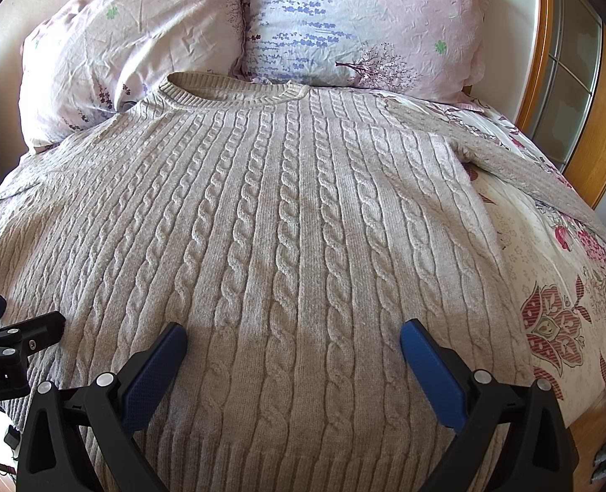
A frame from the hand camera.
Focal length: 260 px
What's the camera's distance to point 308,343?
about 0.115 metres
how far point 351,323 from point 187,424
about 0.093 metres
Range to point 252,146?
about 0.224 metres
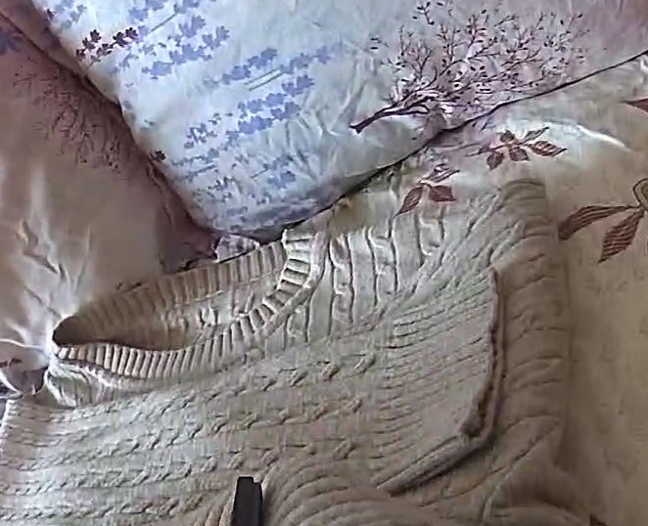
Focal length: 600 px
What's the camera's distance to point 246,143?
about 0.341 metres
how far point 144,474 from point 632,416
about 0.242 metres
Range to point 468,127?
about 0.347 metres
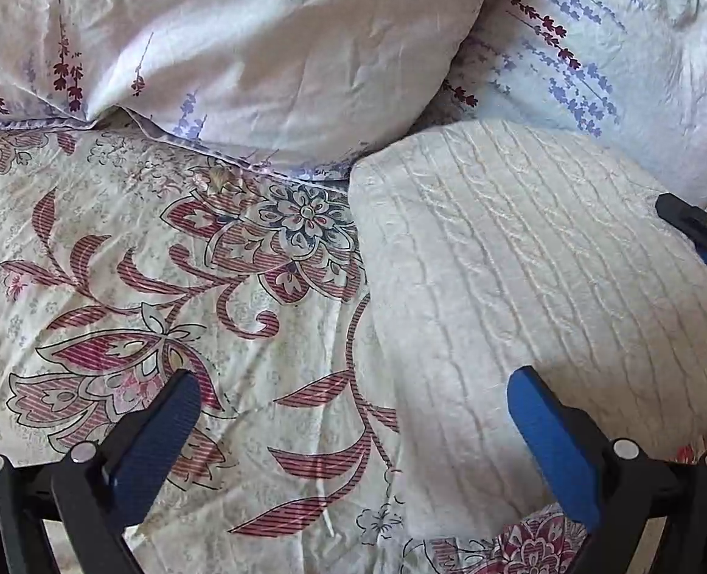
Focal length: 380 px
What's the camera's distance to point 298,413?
about 0.171 metres
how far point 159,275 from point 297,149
about 0.108 metres
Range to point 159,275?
about 0.174 metres
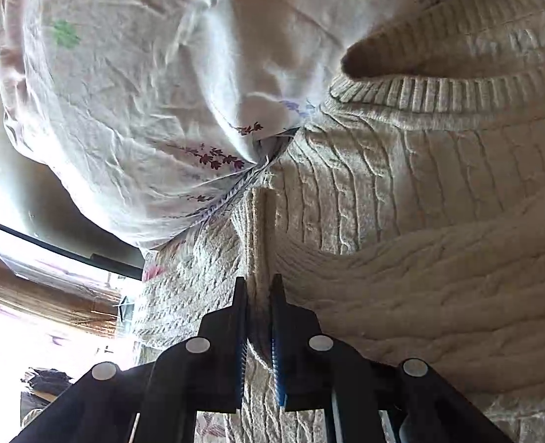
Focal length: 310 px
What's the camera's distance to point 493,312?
about 0.102 metres
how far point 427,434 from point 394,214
about 0.126 metres
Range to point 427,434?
about 0.048 metres
